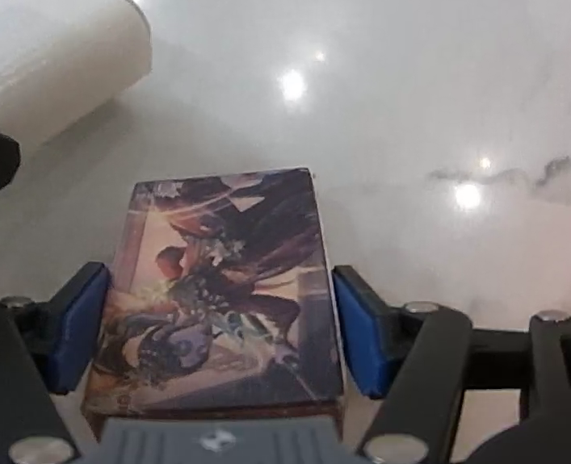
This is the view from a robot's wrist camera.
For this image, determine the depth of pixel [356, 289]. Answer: 12.0 cm
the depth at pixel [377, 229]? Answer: 22.6 cm
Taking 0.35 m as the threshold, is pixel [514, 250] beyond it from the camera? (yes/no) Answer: no
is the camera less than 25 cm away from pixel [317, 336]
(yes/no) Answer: yes
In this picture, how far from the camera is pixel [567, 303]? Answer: 22.6 cm
